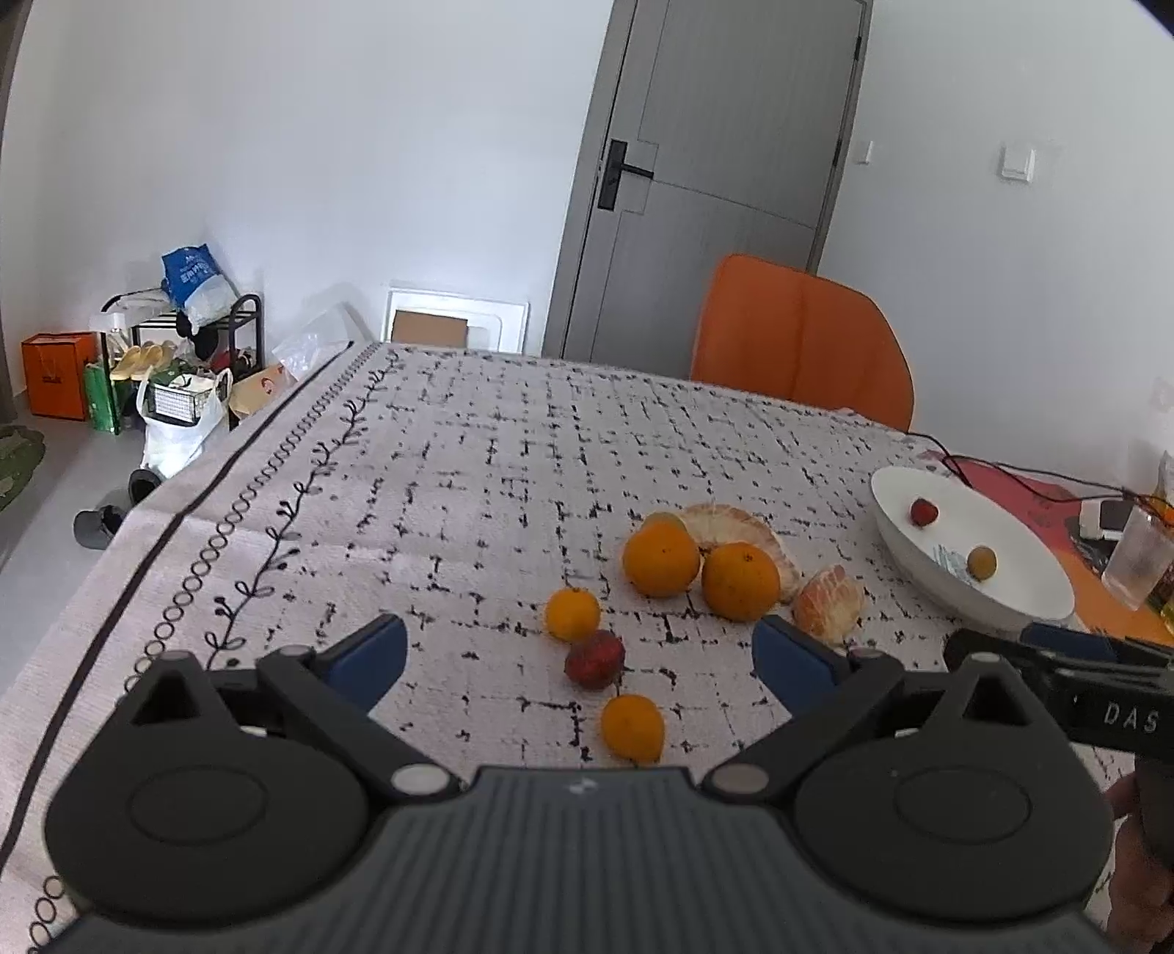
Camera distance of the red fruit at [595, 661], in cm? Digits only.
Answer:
21.1
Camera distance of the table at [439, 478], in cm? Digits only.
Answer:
32.8
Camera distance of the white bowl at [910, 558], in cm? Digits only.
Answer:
31.4
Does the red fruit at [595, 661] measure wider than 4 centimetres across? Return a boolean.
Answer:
false
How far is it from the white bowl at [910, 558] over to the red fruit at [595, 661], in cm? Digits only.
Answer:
23.7
